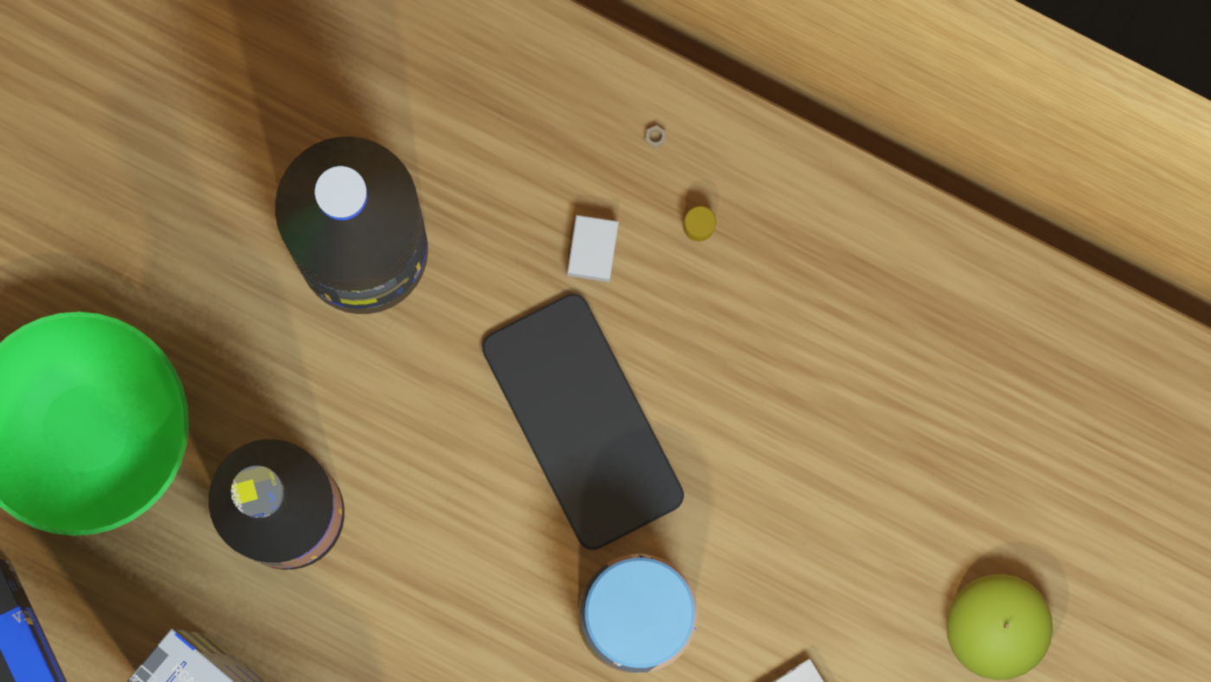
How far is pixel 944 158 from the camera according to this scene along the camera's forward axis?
265.3 cm

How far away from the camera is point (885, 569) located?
8.588 ft

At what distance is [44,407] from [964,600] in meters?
0.624

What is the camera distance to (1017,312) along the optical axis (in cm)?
263.4

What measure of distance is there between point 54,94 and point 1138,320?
0.745 metres

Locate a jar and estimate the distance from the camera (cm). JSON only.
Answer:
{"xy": [637, 614], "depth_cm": 246.2}

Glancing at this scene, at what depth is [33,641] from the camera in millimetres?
2534

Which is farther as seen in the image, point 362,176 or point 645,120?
point 645,120

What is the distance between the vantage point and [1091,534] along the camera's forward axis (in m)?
2.622

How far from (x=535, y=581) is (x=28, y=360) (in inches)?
14.42

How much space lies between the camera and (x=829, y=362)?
8.625 ft

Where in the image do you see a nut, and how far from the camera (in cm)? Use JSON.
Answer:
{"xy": [650, 141], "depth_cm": 263.2}

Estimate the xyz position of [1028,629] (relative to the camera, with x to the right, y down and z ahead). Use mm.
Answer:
(276, 188, 2554)

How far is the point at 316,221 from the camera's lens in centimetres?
235.4

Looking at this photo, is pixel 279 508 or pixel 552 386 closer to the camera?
pixel 279 508

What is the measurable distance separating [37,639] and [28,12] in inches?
16.73

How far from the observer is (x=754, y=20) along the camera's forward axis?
8.254 ft

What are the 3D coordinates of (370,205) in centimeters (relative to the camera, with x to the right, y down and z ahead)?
(-14.1, -8.1, 234.8)
